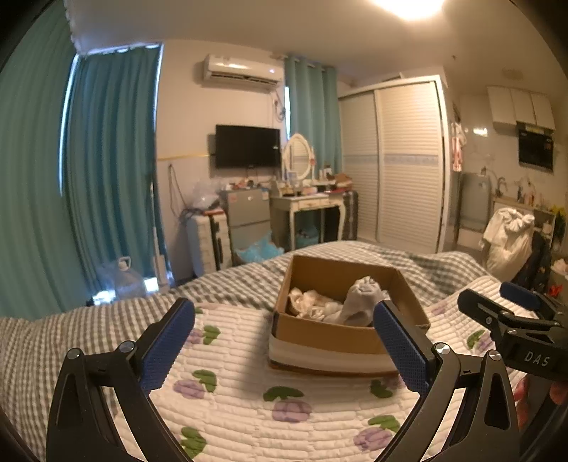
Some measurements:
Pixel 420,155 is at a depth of 183.0 cm.
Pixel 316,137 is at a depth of 246.1 cm.
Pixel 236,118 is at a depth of 194.2 cm.
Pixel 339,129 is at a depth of 264.0 cm.
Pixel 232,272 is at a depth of 56.3 cm.
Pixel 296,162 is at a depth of 236.4 cm.
